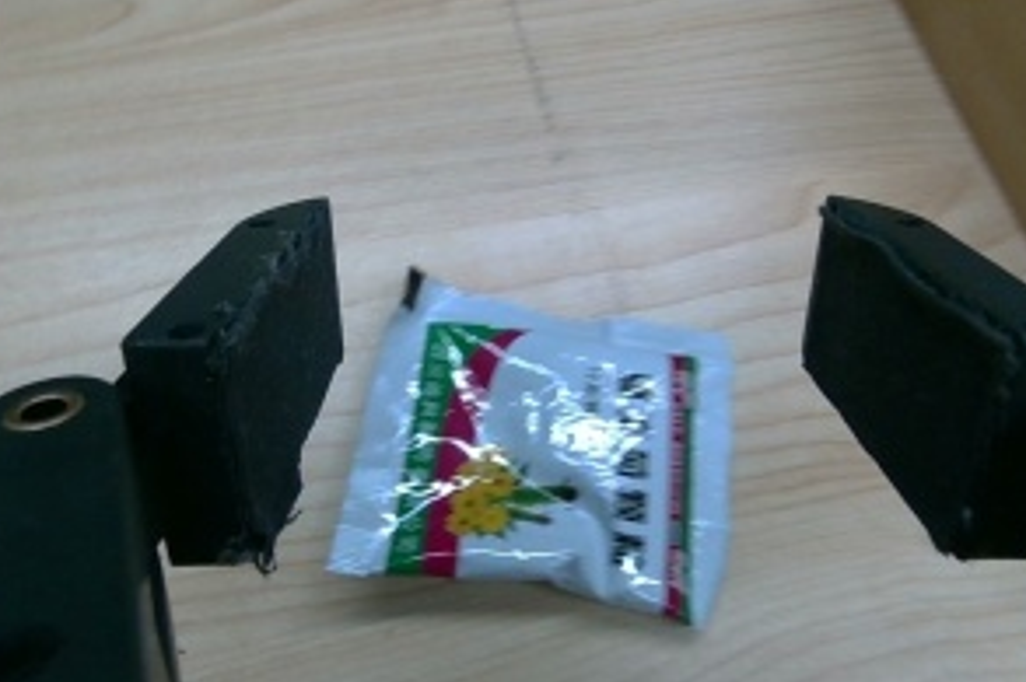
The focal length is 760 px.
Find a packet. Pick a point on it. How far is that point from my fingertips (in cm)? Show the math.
Where the fingertips would meet: pixel (593, 283), depth ≈ 11.2 cm
Packet: pixel (544, 470), depth ≈ 15.9 cm
Forward = object depth − fingertip depth = 15.9 − 11.2 = 4.7 cm
Right of the fingertips ≈ -0.6 cm
Down from the fingertips ≈ 4.0 cm
Straight-line distance = √(forward² + right² + down²) = √(4.7² + (-0.6)² + 4.0²) = 6.2 cm
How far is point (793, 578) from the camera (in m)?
0.161
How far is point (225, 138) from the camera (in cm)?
20.1
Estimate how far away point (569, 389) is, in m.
0.166
